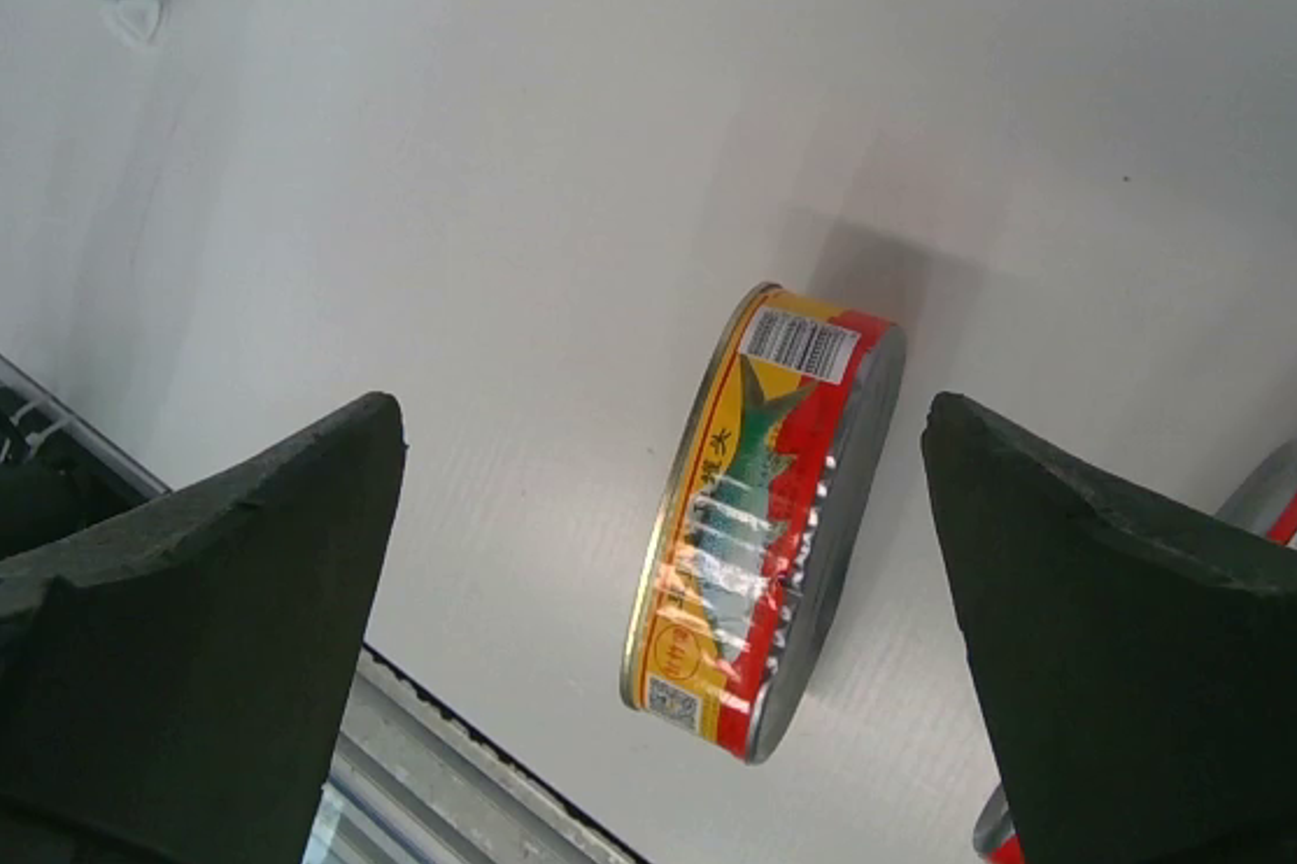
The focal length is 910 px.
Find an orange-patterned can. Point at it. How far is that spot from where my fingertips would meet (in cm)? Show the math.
Where the fingertips would meet: at (661, 410), depth: about 14.9 cm
Orange-patterned can: at (783, 441), depth: about 25.3 cm
Ahead = object depth - fingertip depth = 25.3 - 14.9 = 10.4 cm
Right of the fingertips: about 3.2 cm
Down from the fingertips: about 2.0 cm
Distance = sqrt(ahead^2 + right^2 + down^2) = sqrt(10.4^2 + 3.2^2 + 2.0^2) = 11.1 cm
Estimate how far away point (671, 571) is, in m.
0.262
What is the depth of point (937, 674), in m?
0.297
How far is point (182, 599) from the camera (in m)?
0.083
